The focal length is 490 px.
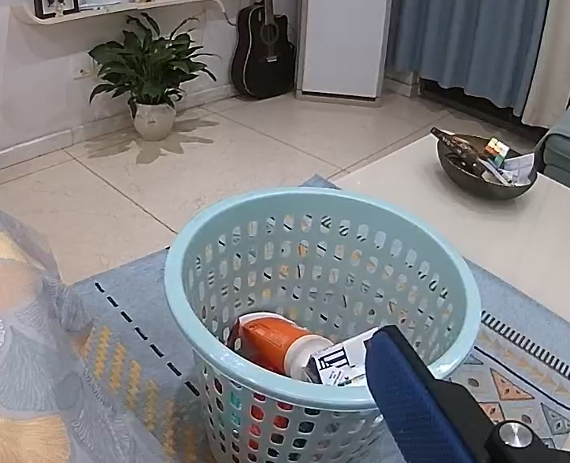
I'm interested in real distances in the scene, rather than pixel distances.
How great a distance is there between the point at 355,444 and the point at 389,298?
0.176 meters

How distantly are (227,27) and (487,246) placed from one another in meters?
1.928

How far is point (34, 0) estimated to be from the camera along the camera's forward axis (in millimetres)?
1518

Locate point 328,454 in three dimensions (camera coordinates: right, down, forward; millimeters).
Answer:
(43, 186, 376)

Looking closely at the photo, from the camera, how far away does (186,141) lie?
205.7cm

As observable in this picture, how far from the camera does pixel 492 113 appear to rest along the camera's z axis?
2.619m

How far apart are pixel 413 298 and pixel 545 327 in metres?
0.415

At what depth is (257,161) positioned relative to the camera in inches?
77.98

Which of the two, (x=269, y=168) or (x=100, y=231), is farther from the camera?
(x=269, y=168)

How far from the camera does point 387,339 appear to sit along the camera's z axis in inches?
4.25

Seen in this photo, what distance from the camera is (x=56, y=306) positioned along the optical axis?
0.244m

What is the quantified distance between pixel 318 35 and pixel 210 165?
1.081m

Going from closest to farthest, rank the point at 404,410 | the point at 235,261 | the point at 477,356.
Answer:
the point at 404,410
the point at 235,261
the point at 477,356

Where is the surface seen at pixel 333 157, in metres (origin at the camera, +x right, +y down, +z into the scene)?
(0.213, -0.316, 2.076)

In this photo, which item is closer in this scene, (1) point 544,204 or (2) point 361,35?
(1) point 544,204

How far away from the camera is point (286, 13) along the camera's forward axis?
101.34 inches

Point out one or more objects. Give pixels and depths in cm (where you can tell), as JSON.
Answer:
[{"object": "basket", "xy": [322, 322]}, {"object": "bottle", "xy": [275, 341], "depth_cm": 46.5}]

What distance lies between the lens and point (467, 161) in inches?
41.69
